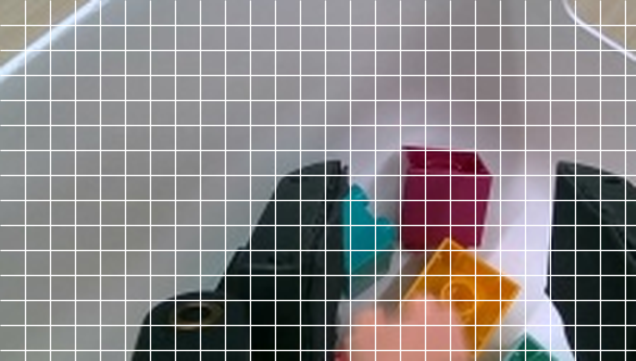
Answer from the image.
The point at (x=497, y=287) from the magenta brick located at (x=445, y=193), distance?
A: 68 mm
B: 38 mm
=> B
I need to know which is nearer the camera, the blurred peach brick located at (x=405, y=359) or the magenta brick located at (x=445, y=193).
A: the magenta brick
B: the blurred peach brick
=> B
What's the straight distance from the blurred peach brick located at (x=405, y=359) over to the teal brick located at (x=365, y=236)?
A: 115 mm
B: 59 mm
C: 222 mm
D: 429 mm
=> B
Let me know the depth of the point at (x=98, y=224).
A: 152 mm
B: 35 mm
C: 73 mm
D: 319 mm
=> A
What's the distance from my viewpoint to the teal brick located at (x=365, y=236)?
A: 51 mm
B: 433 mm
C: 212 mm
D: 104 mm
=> C
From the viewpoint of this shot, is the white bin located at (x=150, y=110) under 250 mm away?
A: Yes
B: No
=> A
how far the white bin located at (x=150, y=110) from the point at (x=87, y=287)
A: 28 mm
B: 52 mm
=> B
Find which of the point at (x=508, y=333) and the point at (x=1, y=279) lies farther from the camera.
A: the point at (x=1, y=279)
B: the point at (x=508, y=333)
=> B
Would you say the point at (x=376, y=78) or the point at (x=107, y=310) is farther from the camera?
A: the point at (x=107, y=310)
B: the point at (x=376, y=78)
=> B
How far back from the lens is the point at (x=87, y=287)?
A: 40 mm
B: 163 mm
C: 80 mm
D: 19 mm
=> B
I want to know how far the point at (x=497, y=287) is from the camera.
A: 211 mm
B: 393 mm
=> A
